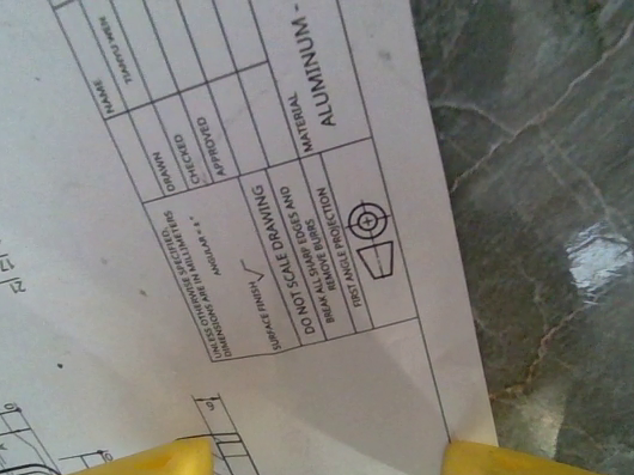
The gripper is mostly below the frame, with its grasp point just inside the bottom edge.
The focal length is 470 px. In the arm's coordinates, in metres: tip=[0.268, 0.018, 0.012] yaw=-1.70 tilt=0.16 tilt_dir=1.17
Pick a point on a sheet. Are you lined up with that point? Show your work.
Sheet: at (199, 236)
Spot straight below the gripper: (332, 457)
Gap right in the picture ≈ -0.022 m
Gap up in the picture ≈ 0.046 m
Picture right, in the arm's axes = (cos(yaw), sin(yaw)) = (cos(-1.70), sin(-1.70)) = (-0.129, -0.992)
Picture up, in the arm's axes = (-sin(yaw), cos(yaw)) = (0.992, -0.129)
Move = gap right × picture right + gap up × picture up = -0.022 × (-0.129, -0.992) + 0.046 × (0.992, -0.129) = (0.048, 0.016) m
New position = tip + move = (0.268, 0.018) + (0.048, 0.016) = (0.316, 0.034) m
Distance to move = √(0.048² + 0.016²) = 0.051 m
Lined up (within 0.02 m)? 0.051 ≥ 0.02, so no
